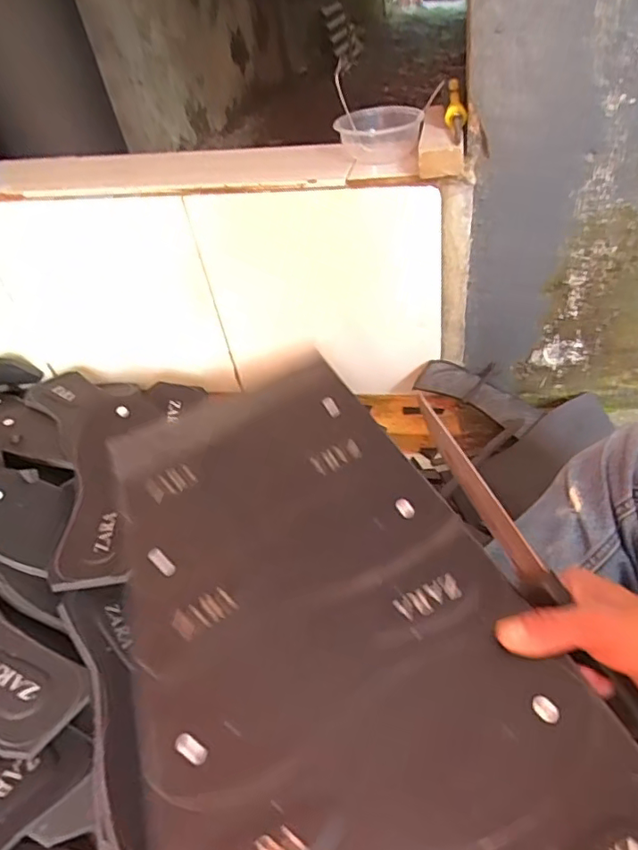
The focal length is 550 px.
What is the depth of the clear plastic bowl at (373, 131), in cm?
64.7
